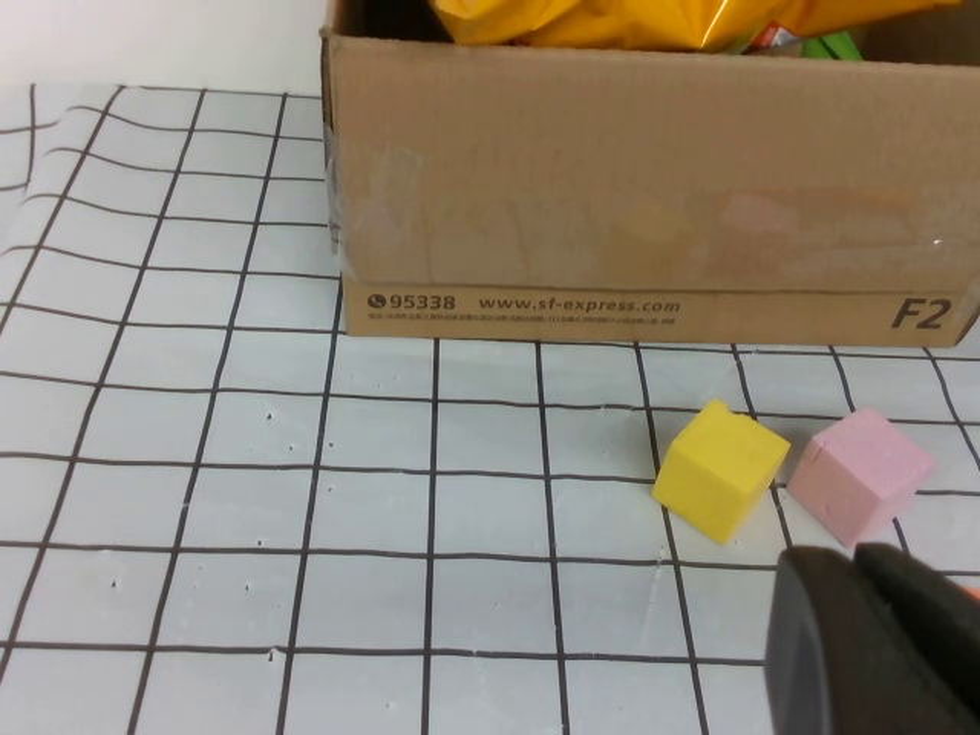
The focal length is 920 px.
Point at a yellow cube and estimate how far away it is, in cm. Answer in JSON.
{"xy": [726, 458], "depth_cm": 36.8}
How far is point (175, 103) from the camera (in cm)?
57.7
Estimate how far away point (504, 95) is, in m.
0.348
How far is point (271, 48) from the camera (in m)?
0.575
